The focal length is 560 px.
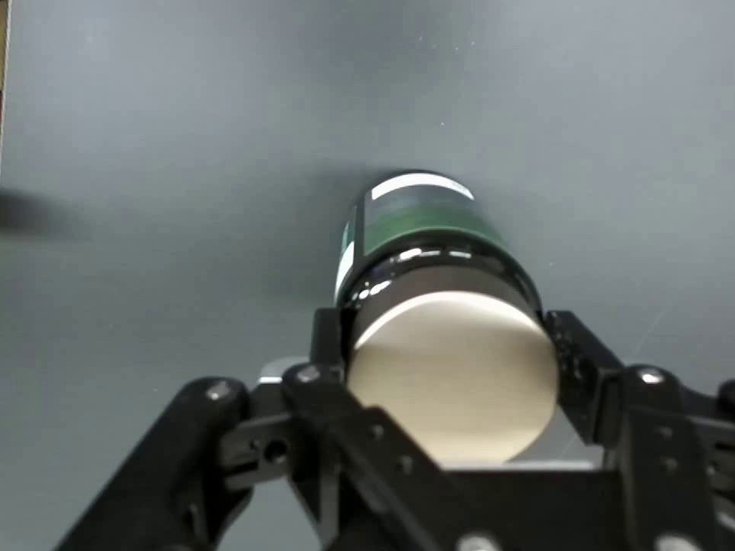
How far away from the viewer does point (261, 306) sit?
0.861 ft

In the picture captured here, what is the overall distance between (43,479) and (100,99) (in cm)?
21.4

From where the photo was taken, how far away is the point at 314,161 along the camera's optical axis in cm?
23.6

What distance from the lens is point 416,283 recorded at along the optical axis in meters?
0.146

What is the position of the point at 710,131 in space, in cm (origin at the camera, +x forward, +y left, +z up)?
(23.2, -13.8, 5.8)

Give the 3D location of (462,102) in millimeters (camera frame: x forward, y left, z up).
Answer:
(227, -38, 69)

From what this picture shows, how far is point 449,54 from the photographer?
220 millimetres

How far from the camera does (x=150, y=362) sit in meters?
0.275

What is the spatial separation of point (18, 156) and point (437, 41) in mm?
181

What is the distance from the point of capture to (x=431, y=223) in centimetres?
17.3

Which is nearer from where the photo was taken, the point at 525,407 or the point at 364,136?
the point at 525,407

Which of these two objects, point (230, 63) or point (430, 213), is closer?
point (430, 213)

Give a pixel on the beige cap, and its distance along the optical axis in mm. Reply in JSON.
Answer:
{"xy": [457, 375], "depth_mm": 147}

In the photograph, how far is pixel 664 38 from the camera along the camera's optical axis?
0.218 m

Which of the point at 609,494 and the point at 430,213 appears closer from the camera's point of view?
the point at 609,494

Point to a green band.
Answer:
[429, 221]

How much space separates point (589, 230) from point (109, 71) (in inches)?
8.30

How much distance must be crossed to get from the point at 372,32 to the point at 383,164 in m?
0.051

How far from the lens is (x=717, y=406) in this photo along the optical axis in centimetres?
12.1
